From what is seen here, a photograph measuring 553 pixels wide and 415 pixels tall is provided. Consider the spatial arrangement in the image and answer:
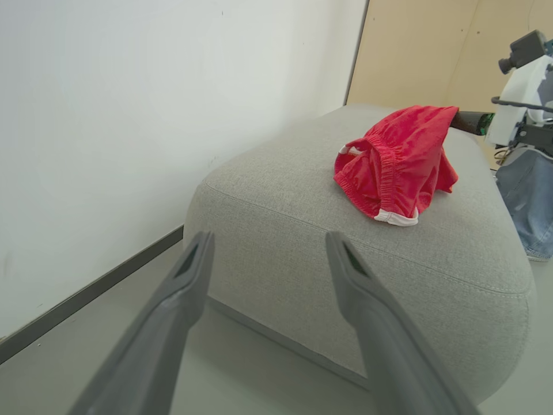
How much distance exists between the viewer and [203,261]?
0.088 metres

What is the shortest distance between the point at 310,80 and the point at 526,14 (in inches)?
49.97

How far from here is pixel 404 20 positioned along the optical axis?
1.664 metres

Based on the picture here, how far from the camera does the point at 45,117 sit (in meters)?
0.467

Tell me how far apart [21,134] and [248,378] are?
0.596 metres

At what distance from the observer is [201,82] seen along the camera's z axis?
2.456 ft

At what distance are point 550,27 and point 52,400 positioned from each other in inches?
97.27

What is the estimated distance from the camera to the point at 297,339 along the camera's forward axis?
47.8cm

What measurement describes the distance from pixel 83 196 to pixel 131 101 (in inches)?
8.90

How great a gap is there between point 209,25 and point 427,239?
70.9cm

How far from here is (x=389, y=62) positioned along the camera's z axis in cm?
177.9

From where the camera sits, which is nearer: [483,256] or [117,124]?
[483,256]

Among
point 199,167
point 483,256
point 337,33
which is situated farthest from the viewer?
point 337,33

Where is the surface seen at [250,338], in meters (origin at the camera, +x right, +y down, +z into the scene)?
(-0.059, 0.296, 0.616)

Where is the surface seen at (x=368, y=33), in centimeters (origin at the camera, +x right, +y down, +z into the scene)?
(58.0, -109.1, 176.1)

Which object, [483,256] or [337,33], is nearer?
[483,256]

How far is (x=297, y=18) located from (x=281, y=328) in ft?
3.616

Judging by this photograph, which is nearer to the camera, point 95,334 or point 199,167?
point 95,334

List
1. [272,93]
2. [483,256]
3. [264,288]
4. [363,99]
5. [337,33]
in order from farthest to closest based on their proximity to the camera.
[363,99], [337,33], [272,93], [264,288], [483,256]

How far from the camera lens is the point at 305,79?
129.7cm

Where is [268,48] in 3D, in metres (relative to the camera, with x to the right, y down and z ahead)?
(-0.026, -0.543, 0.965)

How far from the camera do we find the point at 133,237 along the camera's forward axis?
2.346 feet

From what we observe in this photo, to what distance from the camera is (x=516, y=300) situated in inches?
13.21
